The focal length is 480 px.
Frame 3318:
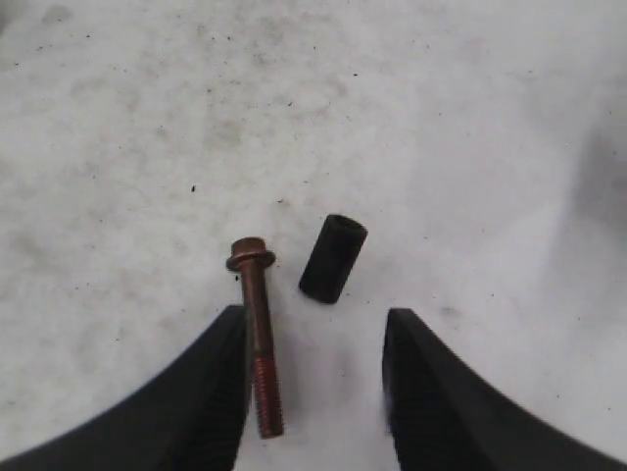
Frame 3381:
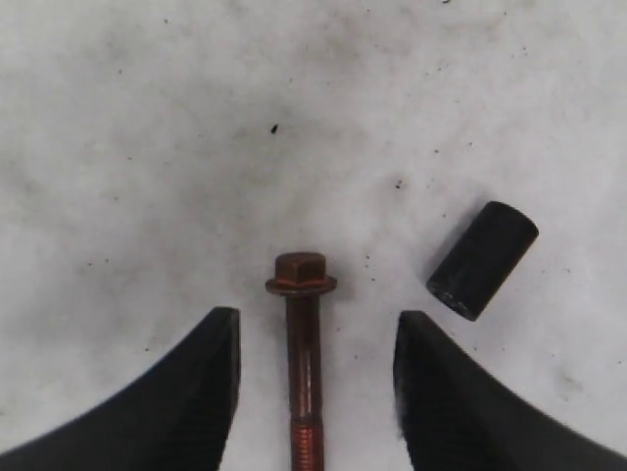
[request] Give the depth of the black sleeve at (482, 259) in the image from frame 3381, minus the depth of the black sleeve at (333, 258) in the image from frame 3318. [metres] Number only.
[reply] -0.052
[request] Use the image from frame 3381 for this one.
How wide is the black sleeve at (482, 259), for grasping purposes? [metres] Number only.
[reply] 0.017
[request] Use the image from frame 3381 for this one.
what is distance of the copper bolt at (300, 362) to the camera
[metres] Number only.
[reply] 0.139
